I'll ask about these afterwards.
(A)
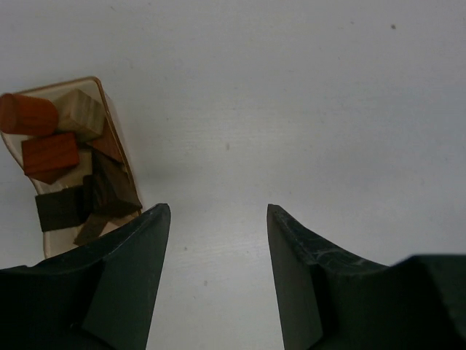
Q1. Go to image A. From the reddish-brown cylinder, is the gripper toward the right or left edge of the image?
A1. Right.

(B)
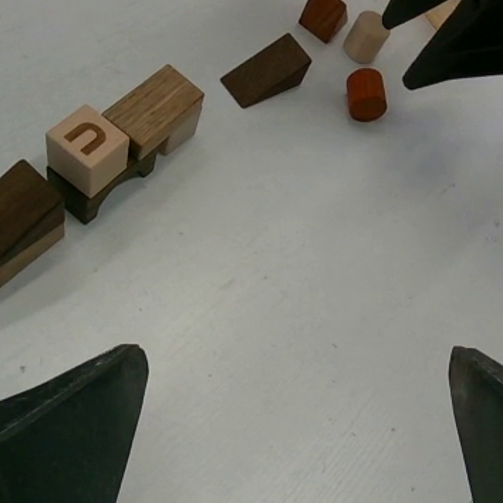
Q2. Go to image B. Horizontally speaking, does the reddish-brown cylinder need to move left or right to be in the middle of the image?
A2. Left.

